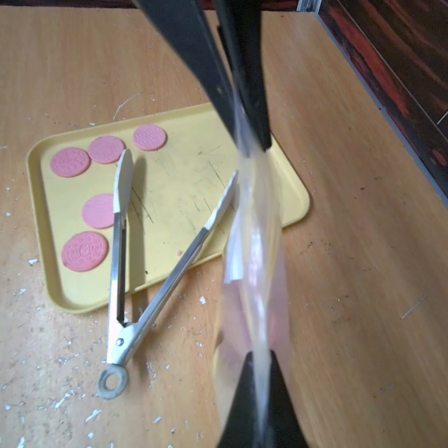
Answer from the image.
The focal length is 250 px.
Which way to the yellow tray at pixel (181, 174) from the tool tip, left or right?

left

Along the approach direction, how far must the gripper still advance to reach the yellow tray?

26.3 centimetres

